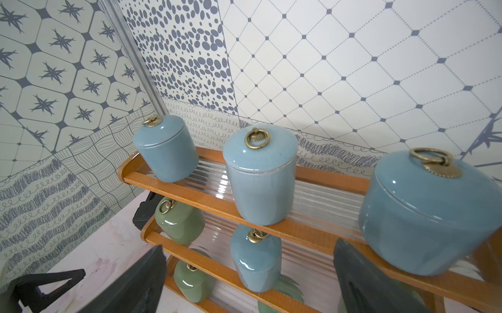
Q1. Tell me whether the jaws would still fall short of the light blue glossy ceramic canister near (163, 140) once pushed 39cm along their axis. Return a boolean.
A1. False

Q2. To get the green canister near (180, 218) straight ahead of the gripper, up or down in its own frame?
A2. The gripper should go down.

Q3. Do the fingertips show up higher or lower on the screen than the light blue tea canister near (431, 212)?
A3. The fingertips are lower in the image.

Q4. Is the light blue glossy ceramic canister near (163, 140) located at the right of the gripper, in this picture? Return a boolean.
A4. False

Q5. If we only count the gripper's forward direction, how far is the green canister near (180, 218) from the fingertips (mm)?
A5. 161mm more.

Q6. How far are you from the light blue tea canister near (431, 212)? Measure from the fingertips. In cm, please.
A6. The gap is 12.5cm.

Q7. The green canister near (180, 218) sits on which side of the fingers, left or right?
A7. For the green canister near (180, 218), it's left.

